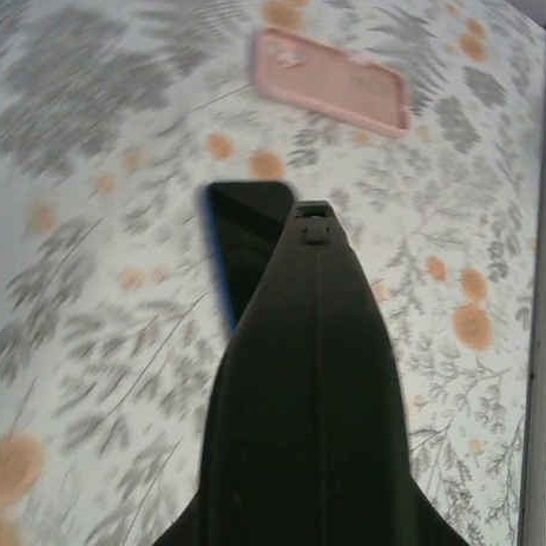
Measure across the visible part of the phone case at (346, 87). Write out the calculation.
Real size ~ 15.6 cm
Edges: (254, 54), (409, 110)
Size in pixels = sqrt((409 - 254)**2 + (110 - 54)**2) = 165 px
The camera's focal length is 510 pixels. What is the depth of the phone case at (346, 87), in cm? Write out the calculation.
Depth = focal length * real size / size in pixels = 510 * 15.6 / 165 = 48.2 cm
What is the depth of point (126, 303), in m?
0.310
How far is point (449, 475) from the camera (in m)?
0.356
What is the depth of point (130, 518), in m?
0.266
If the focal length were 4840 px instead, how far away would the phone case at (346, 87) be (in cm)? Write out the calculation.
Depth = focal length * real size / size in pixels = 4840 * 15.6 / 165 = 457.6 cm
